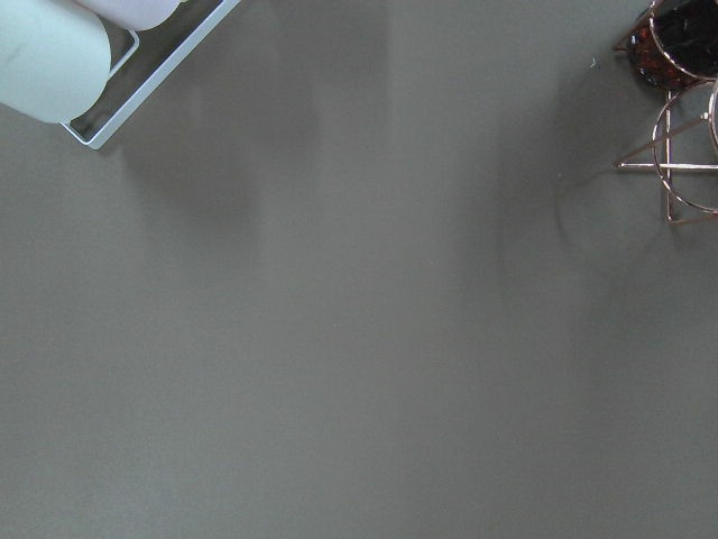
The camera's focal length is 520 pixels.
<question>Please tell me the depth of the spot at pixel (458, 171) as seen from the camera.
A) 397 mm B) 708 mm</question>
<answer>A</answer>
<question>Range to the spot at pixel (645, 517)?
A) 386 mm B) 110 mm C) 206 mm D) 59 mm</question>
<answer>A</answer>
<question>Is the spot at pixel (89, 34) in front of the spot at pixel (185, 26), as seen from the camera?
A) Yes B) No</question>
<answer>A</answer>
<question>Is distance camera to the spot at pixel (632, 490) smaller than 800 mm?
A) Yes B) No</question>
<answer>A</answer>
<question>The spot at pixel (263, 483) is how far from the camera?
A) 858 mm B) 391 mm C) 179 mm</question>
<answer>B</answer>
<question>Can you tell how far the spot at pixel (333, 145) is from the camera?
A) 675 mm B) 1928 mm C) 1141 mm D) 399 mm</question>
<answer>D</answer>
